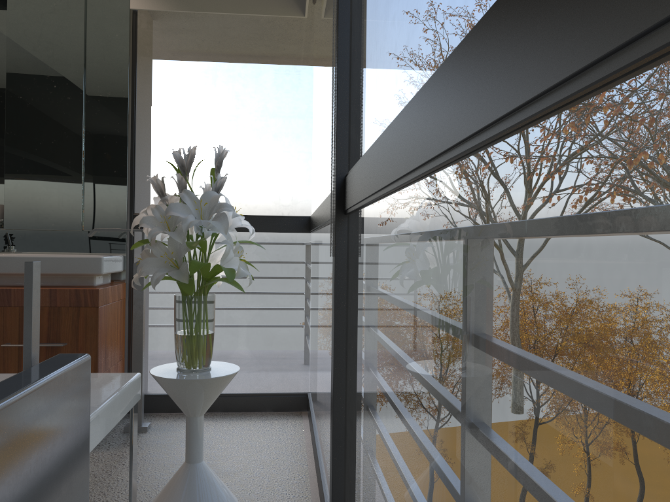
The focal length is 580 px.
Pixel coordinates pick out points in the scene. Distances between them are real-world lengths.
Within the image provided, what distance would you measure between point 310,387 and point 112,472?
7.75 feet

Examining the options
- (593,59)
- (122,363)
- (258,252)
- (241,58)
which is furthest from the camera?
(241,58)

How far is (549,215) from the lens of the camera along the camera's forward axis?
1.64m

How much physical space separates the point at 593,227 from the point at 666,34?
3053 mm

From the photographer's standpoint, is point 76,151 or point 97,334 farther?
point 76,151

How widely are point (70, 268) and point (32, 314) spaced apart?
6.11 feet

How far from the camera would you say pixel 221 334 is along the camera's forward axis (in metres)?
5.33

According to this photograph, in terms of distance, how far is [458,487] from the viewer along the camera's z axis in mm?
2478

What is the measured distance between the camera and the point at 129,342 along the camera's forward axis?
3126 millimetres

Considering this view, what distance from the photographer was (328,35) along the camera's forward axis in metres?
4.00

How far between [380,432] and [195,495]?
0.83 meters

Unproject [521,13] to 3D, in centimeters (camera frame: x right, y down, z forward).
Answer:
(11, -14, 35)

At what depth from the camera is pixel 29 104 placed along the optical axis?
3.05 m

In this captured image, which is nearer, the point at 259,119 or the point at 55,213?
the point at 55,213

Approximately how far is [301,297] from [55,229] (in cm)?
275

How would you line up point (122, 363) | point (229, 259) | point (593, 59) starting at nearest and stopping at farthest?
point (593, 59) < point (229, 259) < point (122, 363)

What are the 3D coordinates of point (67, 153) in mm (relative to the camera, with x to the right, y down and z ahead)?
(-1412, -486, 3066)

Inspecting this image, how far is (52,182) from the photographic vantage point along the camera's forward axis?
3.06m

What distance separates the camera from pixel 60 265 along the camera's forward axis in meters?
2.69

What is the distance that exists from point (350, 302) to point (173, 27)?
6868mm

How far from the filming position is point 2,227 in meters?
3.12

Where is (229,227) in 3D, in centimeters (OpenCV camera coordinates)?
(-38, -6, 208)

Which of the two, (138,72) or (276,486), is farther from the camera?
(138,72)
